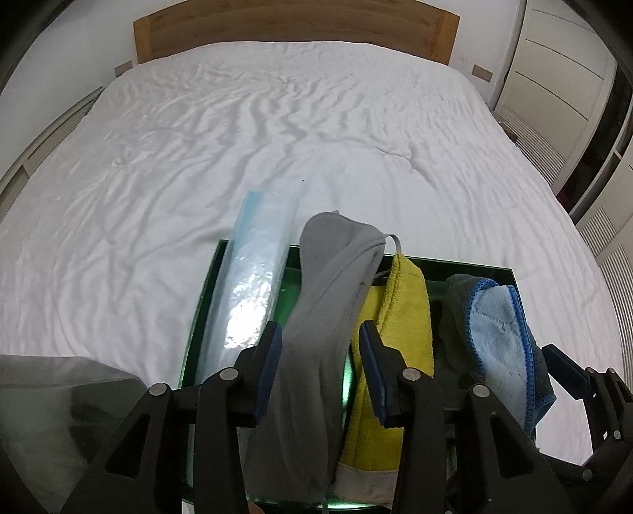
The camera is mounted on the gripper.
Along the camera's viewing axis, the grey cloth at pixel <328, 285> is 0.150 metres out.
Of pixel <166, 330> and pixel <214, 153>, the one sitting further away is pixel <214, 153>.
Seen from the camera, pixel <390, 270> lies at a depth of 0.169 metres.
The camera's distance to pixel <279, 301> comes out to 0.177 metres.
The estimated depth of pixel <262, 435> from the camera is 0.111 metres.
The depth at pixel <368, 470> is 0.100 metres.
Measured in 3D, the distance from pixel <111, 220> to the grey cloth at pixel <328, 285> is 0.261 metres.
The photo places pixel <111, 220> at a depth of 0.205 metres.
